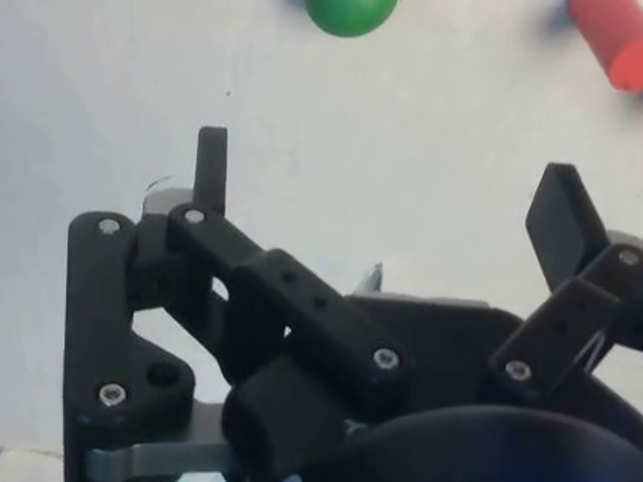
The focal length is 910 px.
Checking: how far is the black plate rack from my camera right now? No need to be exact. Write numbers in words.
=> Not found.
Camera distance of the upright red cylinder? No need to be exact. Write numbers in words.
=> Four hundred thirty-five millimetres.
